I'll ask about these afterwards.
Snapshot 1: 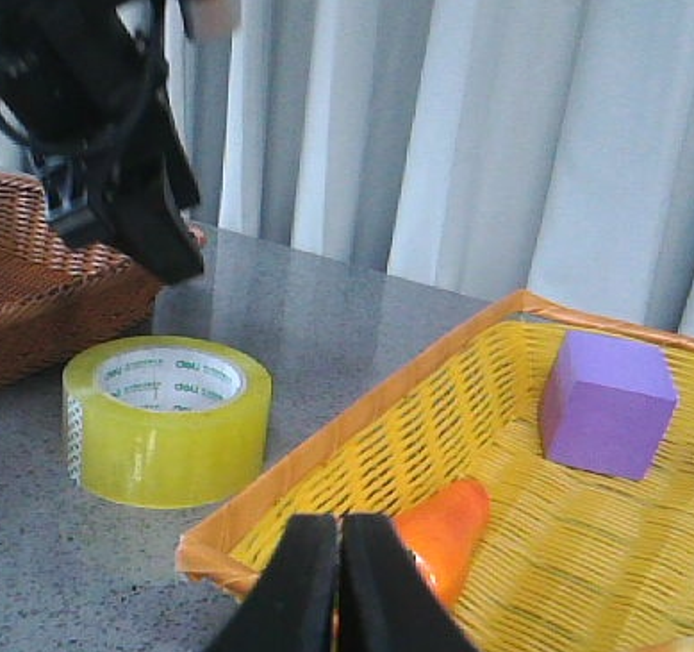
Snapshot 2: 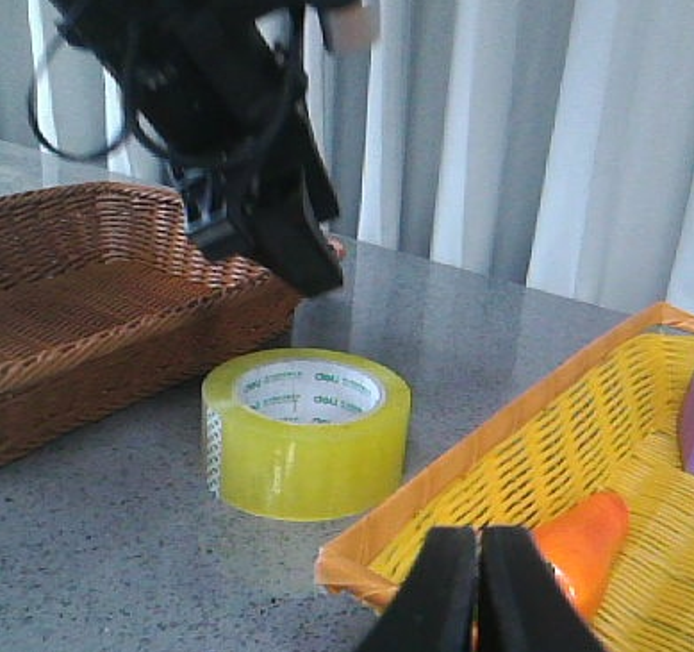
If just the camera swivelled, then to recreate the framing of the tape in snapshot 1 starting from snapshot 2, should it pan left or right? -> right
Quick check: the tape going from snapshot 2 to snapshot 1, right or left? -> left
